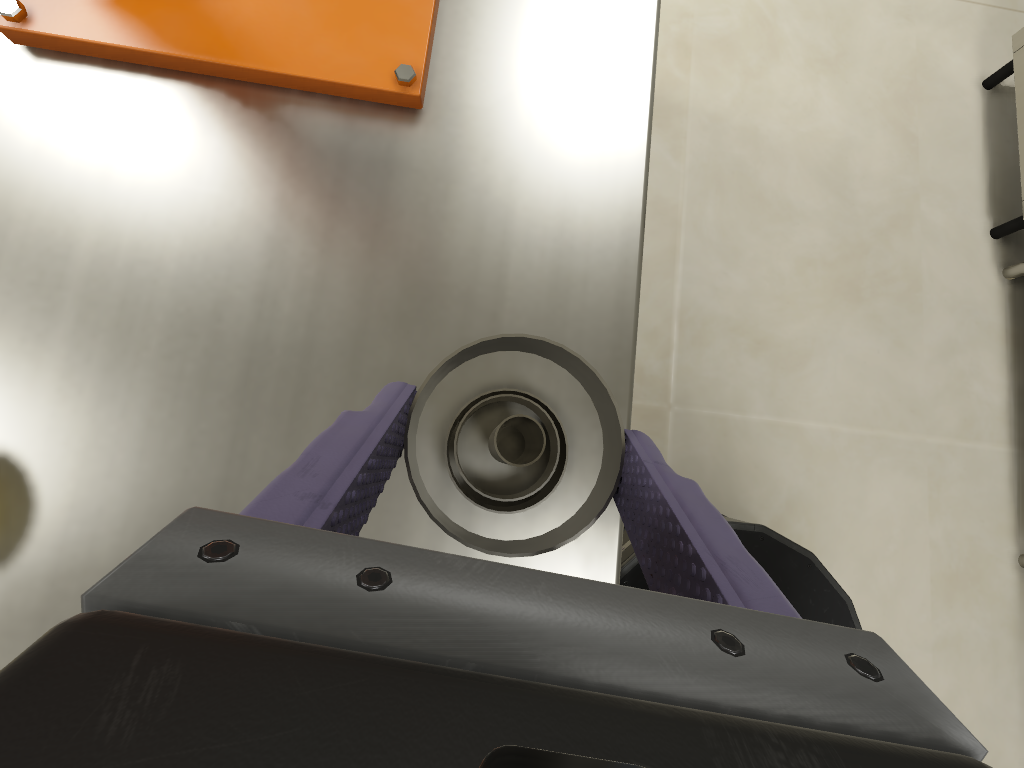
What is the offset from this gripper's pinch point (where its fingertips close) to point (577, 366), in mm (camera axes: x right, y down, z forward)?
(25, -27, 1)

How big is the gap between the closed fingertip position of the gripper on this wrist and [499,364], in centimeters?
11.8

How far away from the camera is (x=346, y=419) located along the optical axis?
0.14 m

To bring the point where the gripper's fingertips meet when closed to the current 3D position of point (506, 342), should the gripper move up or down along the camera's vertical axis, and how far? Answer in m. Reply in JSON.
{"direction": "up", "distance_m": 0.036}

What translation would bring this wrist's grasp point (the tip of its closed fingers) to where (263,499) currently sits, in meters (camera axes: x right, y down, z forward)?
(-0.049, 0.003, -0.092)

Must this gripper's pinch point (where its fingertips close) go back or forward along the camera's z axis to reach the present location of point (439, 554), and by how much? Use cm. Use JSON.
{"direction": "back", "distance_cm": 11.3}

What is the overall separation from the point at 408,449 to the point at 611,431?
0.08 metres

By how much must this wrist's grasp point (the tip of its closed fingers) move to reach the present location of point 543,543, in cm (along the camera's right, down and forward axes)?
(1.1, 3.9, -1.0)

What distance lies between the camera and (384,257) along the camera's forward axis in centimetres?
30.2

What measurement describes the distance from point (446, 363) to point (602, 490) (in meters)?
0.08

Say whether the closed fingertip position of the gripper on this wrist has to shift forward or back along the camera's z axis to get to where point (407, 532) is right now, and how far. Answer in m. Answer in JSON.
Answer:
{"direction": "forward", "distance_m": 0.094}

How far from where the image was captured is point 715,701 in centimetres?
5.7

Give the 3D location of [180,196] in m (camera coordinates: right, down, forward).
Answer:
(-0.208, -0.118, 0.296)

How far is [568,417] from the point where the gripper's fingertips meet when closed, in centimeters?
11.7

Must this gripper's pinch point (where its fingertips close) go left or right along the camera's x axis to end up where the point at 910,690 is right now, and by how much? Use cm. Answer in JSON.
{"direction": "right", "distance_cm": 5.5}

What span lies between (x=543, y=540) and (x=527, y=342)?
76 mm

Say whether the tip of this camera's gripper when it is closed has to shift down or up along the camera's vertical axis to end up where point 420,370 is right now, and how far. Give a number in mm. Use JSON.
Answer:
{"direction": "up", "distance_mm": 28}

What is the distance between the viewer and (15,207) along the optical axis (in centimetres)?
28.7

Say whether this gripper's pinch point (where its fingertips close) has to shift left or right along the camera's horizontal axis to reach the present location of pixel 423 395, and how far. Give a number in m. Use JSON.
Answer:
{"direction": "left", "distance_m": 0.035}

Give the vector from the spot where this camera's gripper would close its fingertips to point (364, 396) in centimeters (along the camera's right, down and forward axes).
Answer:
(-9.1, -1.2, 10.3)
